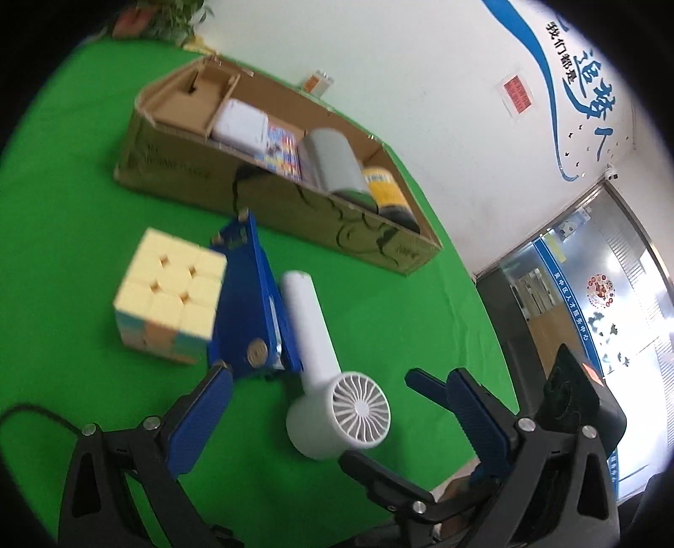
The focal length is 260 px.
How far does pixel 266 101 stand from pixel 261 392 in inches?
20.39

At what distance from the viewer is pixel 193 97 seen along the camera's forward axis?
0.243m

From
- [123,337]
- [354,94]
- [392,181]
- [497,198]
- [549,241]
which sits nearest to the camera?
[123,337]

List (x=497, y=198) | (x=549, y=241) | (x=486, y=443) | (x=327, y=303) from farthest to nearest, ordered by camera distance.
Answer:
1. (x=549, y=241)
2. (x=497, y=198)
3. (x=327, y=303)
4. (x=486, y=443)

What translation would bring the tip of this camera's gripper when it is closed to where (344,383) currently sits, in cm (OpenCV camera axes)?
(0.5, 3.0, 4.2)

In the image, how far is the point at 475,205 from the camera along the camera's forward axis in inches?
60.24

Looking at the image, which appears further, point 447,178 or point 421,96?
point 447,178

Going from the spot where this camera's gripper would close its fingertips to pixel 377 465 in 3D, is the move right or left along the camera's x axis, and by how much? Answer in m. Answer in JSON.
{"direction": "right", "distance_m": 0.022}

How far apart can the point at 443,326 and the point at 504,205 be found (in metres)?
1.677

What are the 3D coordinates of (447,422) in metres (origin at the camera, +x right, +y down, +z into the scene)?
(0.155, 0.186, 0.310)

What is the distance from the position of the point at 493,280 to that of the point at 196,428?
2800 mm

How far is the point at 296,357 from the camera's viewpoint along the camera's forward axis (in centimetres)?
19.4

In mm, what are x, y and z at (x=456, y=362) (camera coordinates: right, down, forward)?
(205, 125, 406)

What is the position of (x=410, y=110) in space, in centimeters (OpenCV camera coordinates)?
(32.7, -81.6, 93.0)

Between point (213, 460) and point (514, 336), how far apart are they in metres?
2.635

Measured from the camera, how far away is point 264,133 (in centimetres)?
26.3

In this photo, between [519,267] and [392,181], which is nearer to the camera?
[392,181]

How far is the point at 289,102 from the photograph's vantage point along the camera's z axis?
42.1cm

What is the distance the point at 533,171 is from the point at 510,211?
1.352ft

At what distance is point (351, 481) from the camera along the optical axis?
0.186 metres

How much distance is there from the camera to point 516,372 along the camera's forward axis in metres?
1.951

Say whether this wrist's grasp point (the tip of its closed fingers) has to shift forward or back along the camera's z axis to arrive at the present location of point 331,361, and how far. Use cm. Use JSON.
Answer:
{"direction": "forward", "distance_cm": 7.5}

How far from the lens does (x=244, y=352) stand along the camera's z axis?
0.156 meters

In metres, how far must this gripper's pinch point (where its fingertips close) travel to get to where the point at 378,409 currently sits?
0.075

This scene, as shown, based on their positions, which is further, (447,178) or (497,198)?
(497,198)

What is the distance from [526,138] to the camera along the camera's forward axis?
3.423 feet
